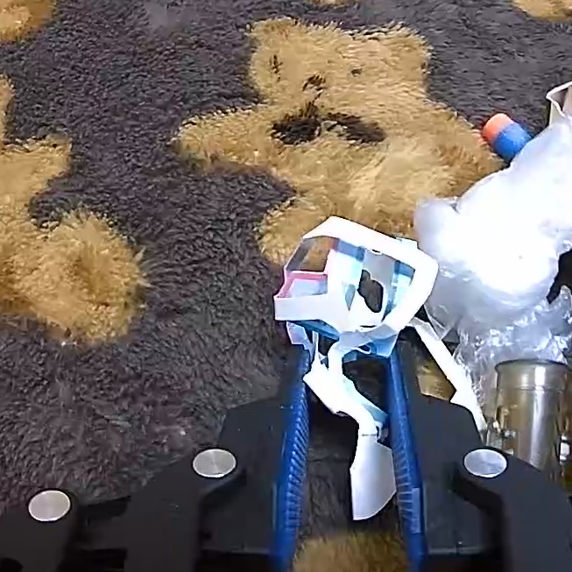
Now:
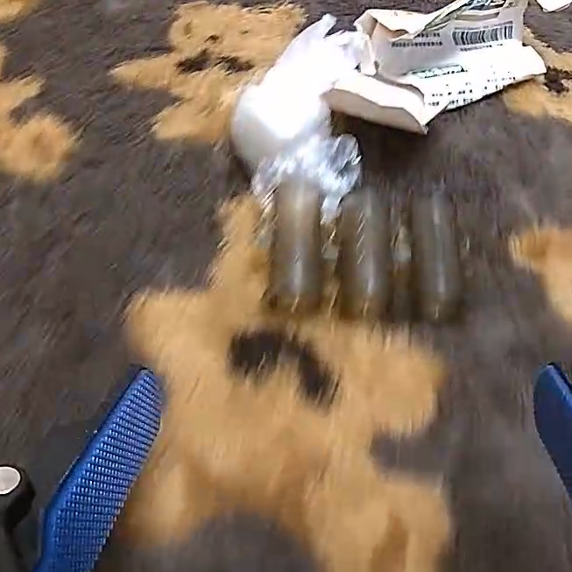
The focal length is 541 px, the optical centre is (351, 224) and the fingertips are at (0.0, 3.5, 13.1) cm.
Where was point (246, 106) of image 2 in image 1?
[449, 250]
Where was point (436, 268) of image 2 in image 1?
out of view
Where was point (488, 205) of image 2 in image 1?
out of view
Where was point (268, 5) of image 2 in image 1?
[375, 29]
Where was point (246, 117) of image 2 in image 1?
[459, 275]
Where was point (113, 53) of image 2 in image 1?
[170, 103]
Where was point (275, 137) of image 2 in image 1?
[499, 304]
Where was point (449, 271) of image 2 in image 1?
out of view
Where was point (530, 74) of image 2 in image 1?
out of view
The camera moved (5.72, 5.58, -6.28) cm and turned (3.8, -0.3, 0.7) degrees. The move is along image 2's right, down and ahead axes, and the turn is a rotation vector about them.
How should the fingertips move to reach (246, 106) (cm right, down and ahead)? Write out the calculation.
Same point in image 1: (449, 250)
Lens distortion: small
With the camera's turn undone = (449, 250) rotated by (-3.8, 0.3, -0.7) degrees = (453, 285)
Disparity in x = 453 − 246 = 207 px
Pixels from centre = 453 − 351 = 102 px
Depth = (focal length × move right − pixels from centre × move ahead) ÷ disparity = (541 × 5.72 − 102 × (-6.28)) ÷ 207 = (3094.52 − (-640.56)) ÷ 207 = 3735.08 ÷ 207 = 18.0 cm
Right of the camera ≈ -3.6 cm
Down from the camera ≈ -4.1 cm
Offset = (right, down, depth) − fingertips = (-3.6, -4.1, 18.0) − (0.0, 3.5, 13.1) = (-3.6, -7.6, 4.9) cm
If I closed now, would that point be between the fingertips? no
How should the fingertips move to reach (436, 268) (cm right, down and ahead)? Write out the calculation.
Same point in image 1: out of view, so can't triangulate
Estimated depth ≈ 16.8 cm
Right of the camera = (x − centre x) × depth ÷ focal length = (436 − 351) × 16.8 ÷ 541 = 2.6 cm
Down from the camera = (y − centre y) × depth ÷ focal length = (268 − 224) × 16.8 ÷ 541 = 1.4 cm
Offset = (right, down, depth) − fingertips = (2.6, 1.4, 16.8) − (0.0, 3.5, 13.1) = (2.6, -2.1, 3.7) cm
If I closed now, would that point be between the fingertips? no
